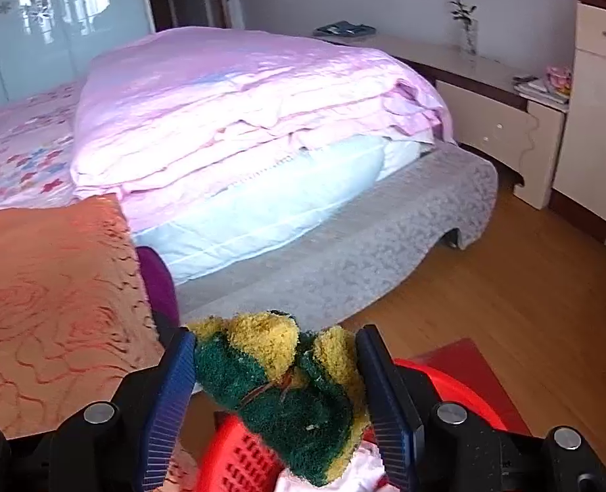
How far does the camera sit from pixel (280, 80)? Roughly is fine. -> approx. 795 mm
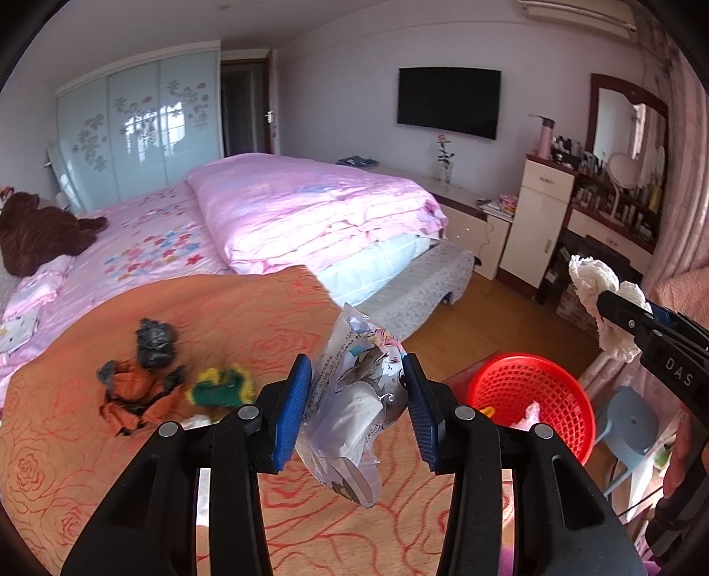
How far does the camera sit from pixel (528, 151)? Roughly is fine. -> approx. 1297 mm
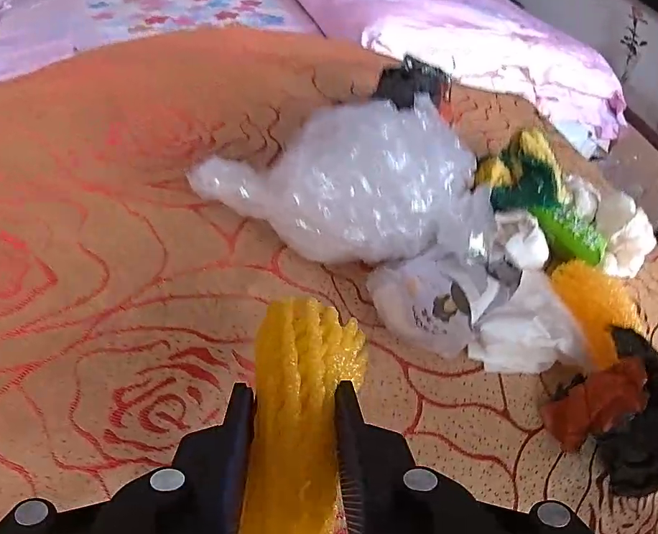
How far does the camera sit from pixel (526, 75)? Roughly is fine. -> approx. 762 mm
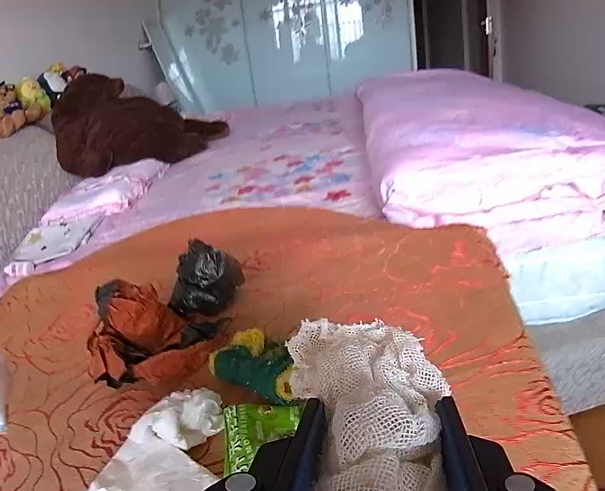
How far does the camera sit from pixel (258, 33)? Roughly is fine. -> approx. 3192 mm
